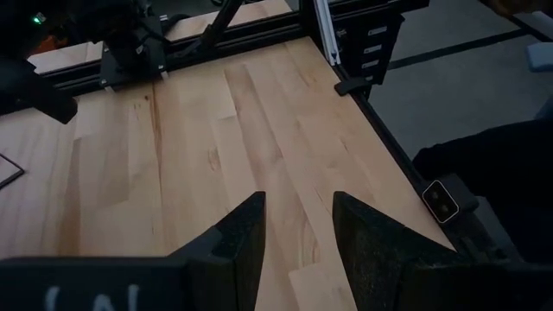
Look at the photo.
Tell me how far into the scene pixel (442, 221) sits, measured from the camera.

33.2 centimeters

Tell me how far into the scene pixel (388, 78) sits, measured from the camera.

171.3 centimeters

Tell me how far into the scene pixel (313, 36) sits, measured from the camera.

58.2 centimeters

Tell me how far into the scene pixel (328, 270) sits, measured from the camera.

32.4 centimeters

